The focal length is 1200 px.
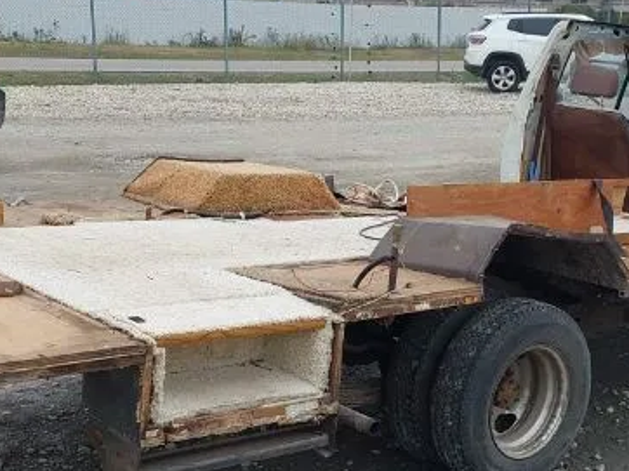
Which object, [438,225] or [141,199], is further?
[141,199]

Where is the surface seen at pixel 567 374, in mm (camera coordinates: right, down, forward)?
(1006, 554, 4743)

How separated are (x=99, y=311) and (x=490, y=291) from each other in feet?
5.89

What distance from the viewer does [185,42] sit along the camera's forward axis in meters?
38.9

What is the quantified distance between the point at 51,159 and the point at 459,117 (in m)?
8.68

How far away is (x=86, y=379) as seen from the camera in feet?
12.0

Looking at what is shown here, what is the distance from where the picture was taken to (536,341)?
4543 millimetres

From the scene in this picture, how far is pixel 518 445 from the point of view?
471cm

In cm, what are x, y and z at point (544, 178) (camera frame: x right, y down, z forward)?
(135, -33, 705)

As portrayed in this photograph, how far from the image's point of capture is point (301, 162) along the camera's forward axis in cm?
1372

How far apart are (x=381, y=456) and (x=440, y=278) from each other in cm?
104

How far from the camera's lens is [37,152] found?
13821 millimetres

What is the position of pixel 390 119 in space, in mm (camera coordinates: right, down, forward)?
(1211, -1857, 19319)

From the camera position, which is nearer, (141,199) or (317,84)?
(141,199)

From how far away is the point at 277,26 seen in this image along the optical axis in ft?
131

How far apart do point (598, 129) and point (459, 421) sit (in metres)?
3.09

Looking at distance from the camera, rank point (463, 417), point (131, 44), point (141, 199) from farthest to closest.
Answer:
point (131, 44) > point (141, 199) > point (463, 417)

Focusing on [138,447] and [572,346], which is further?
[572,346]

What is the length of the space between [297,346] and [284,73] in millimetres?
23940

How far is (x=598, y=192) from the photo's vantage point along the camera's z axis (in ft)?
16.5

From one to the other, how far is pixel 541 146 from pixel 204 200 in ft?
7.55

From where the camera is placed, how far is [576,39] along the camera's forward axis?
698 cm

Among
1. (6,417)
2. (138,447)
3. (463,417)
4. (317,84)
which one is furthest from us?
(317,84)
